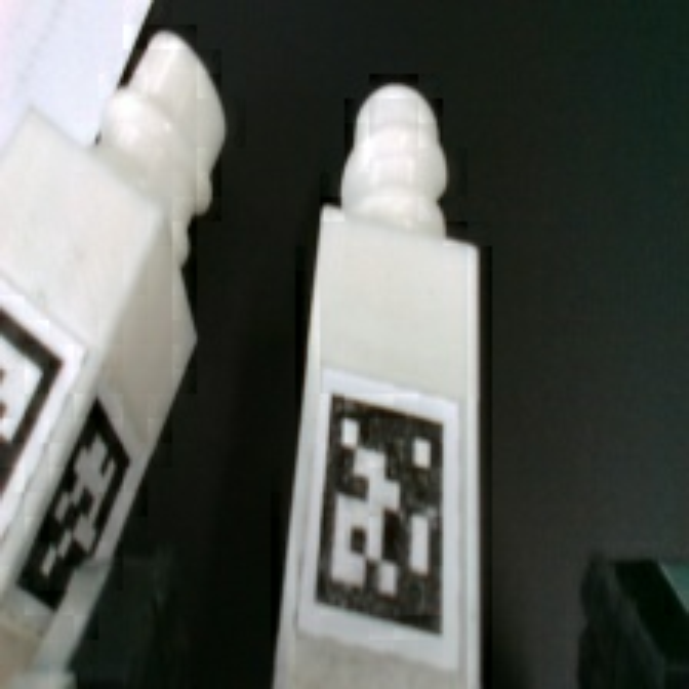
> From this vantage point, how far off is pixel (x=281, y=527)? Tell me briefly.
0.107 m, roughly.
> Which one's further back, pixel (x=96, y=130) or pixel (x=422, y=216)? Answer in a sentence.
The farther one is pixel (x=96, y=130).
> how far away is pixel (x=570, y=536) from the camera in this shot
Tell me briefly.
About 0.113 m from the camera.
